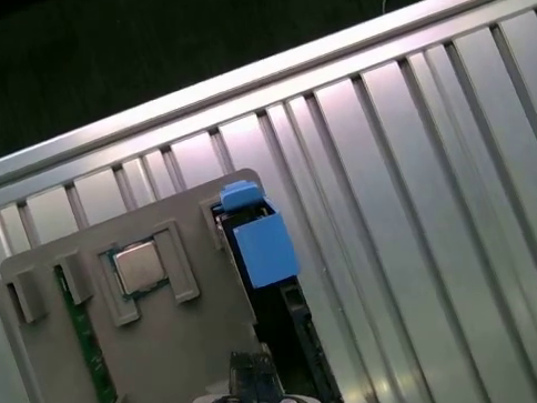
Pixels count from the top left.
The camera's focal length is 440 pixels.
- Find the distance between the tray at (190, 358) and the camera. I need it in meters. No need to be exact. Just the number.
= 0.32
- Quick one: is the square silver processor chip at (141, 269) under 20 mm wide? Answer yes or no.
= no
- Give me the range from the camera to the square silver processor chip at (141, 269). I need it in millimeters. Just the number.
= 315
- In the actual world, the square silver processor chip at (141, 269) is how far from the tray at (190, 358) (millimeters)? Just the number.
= 75
